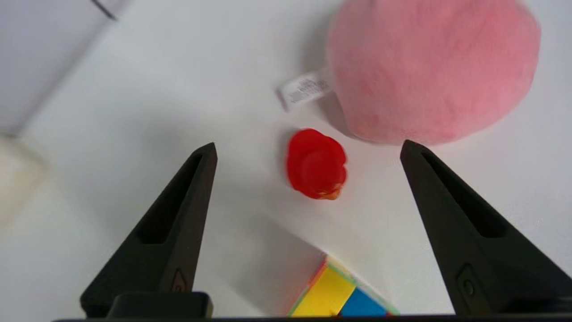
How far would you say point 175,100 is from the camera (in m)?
0.260

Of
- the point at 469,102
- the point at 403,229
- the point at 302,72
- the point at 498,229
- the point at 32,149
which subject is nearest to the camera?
the point at 498,229

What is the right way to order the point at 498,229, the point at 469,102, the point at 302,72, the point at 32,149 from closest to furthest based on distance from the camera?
the point at 498,229, the point at 469,102, the point at 302,72, the point at 32,149

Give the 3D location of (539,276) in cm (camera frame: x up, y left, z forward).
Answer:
(-2.5, -5.6, 6.5)

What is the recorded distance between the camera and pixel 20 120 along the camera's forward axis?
269 millimetres

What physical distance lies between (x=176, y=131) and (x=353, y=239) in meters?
0.174

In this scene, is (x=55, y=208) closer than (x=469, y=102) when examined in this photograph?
No

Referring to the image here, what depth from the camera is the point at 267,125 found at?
24.0cm

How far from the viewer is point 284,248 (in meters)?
0.215

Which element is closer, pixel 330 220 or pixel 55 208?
pixel 330 220

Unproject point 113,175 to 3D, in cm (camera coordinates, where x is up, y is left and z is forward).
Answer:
(-1.0, 15.5, 25.2)

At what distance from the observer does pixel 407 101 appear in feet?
0.543

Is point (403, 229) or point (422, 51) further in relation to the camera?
point (403, 229)

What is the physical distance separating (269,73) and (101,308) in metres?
0.222

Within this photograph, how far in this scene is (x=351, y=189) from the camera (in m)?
0.217

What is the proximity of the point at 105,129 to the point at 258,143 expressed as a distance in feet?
0.488

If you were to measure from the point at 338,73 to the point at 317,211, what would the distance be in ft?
0.329

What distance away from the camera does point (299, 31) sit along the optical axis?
258 mm

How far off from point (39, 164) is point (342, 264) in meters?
0.273

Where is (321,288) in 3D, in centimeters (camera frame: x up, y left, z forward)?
(-6.7, -1.7, 15.6)

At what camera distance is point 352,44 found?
185mm

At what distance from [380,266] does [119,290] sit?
0.580 feet

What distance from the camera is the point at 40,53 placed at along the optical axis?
25.6 centimetres
